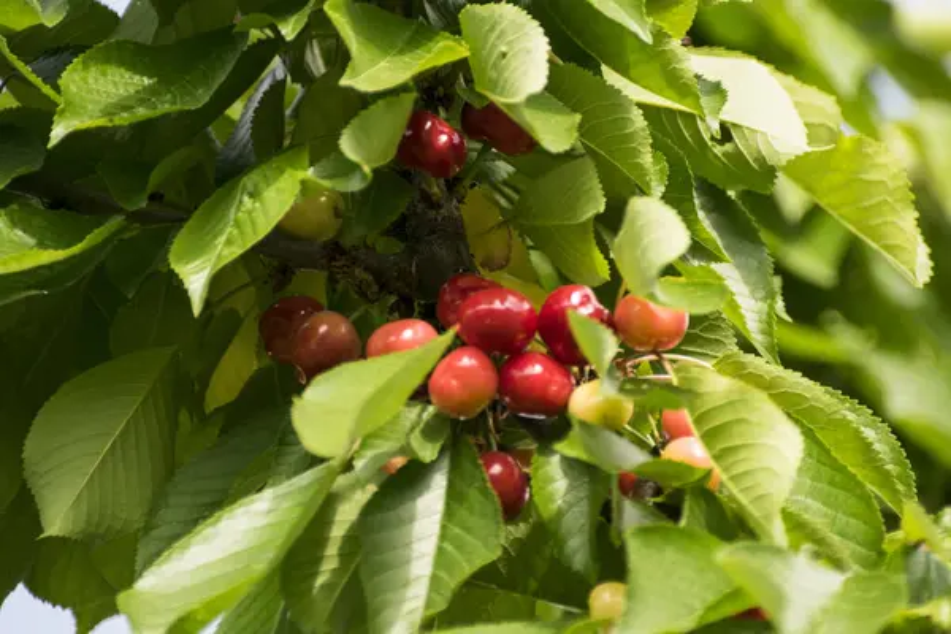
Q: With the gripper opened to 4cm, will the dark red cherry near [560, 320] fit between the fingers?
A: Yep.
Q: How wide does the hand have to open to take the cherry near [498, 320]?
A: Around 2.2cm.
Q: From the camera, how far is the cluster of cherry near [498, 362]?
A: Around 51.2cm.
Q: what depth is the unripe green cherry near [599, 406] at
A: Around 47.1cm.
